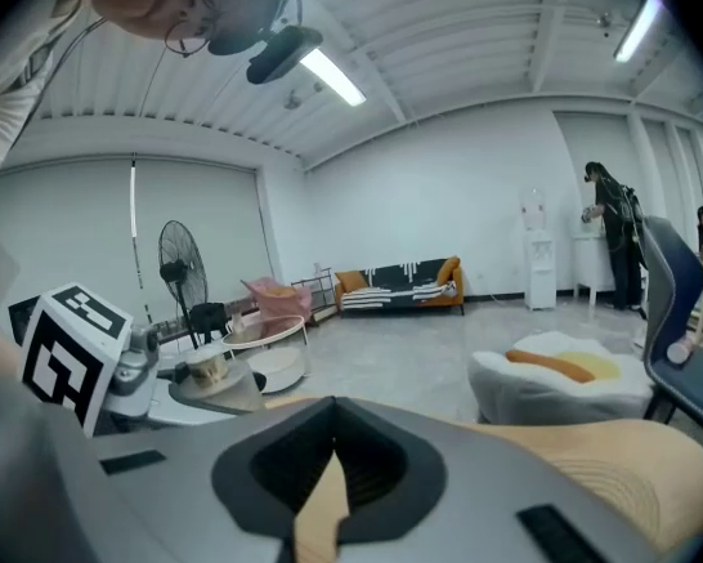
Query: camera to the point at (448, 358) distance pls
Use meters.
Result: Somewhere near 1.33 m.
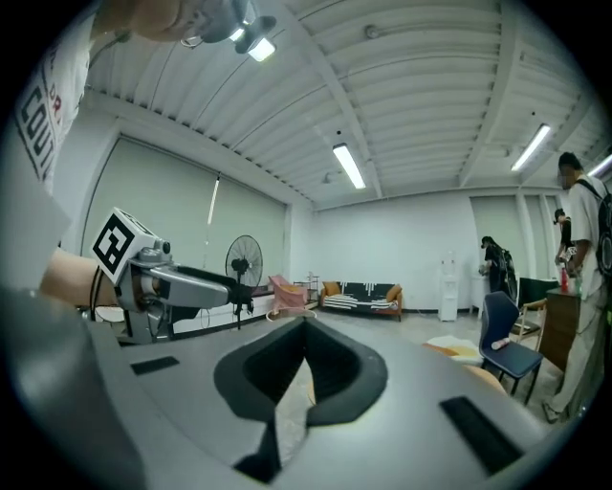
Query: camera to the point at (381, 123) distance pls
Use meters.
Result: Somewhere near 1.48 m.
